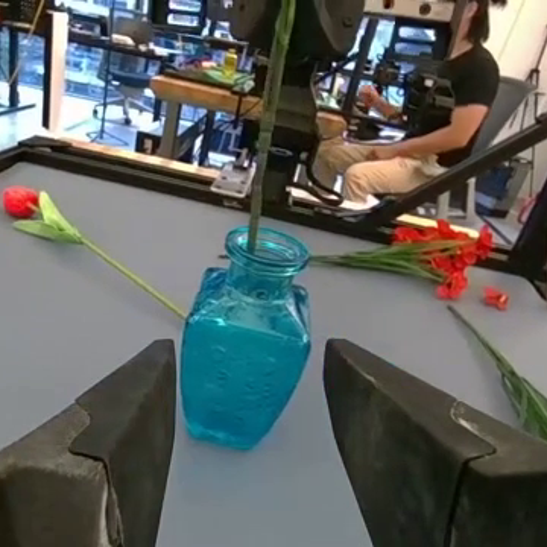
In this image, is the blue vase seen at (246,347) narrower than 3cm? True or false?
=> False
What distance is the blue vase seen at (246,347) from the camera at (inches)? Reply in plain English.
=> The z-distance from the camera to the blue vase seen at (246,347) is 10.1in.
